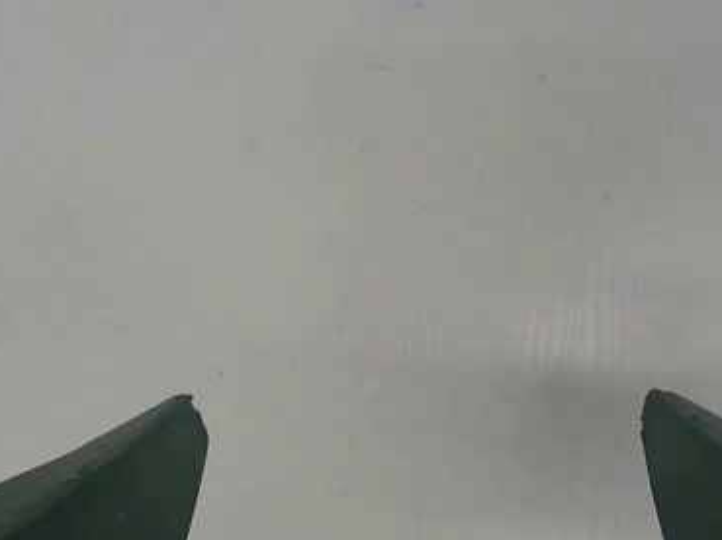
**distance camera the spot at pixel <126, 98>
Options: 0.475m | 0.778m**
0.475m

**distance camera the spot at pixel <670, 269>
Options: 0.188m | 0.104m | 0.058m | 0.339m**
0.339m

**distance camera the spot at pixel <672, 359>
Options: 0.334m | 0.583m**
0.334m

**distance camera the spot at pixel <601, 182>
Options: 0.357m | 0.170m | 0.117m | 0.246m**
0.357m

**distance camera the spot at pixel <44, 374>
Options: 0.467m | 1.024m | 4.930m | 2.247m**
0.467m

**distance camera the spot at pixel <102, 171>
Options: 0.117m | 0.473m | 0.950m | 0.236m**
0.473m

